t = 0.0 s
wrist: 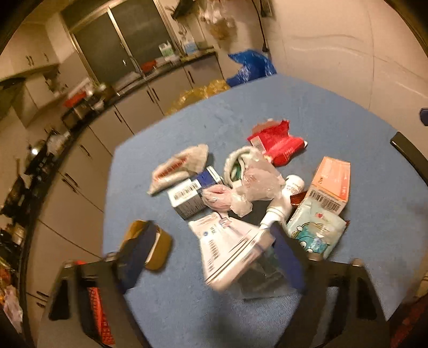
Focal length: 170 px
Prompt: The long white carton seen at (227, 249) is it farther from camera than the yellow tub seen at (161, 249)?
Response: No.

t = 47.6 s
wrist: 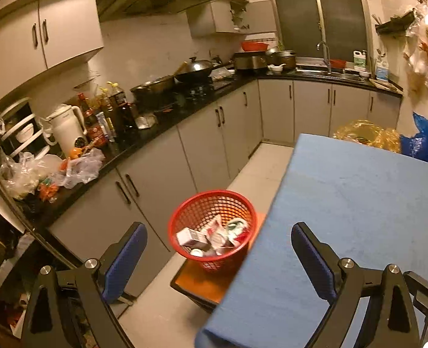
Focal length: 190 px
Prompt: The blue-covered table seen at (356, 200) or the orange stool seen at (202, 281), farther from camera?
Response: Farther: the orange stool

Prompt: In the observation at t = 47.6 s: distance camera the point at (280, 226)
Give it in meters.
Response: 0.372 m from the camera.

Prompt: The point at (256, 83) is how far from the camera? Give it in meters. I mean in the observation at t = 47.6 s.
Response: The camera is 1.635 m from the point at (256, 83).

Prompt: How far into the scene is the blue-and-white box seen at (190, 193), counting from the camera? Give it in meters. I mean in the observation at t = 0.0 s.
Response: 0.223 m from the camera.

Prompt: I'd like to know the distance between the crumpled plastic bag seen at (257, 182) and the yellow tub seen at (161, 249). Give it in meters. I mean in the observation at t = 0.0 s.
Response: Estimated: 0.149 m.

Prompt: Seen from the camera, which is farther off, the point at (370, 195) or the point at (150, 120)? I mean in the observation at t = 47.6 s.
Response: I think the point at (150, 120).

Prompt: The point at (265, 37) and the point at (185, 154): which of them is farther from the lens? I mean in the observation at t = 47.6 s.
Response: The point at (265, 37) is deeper.

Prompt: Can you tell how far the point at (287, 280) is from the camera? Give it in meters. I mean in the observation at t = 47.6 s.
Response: Close to 0.274 m.

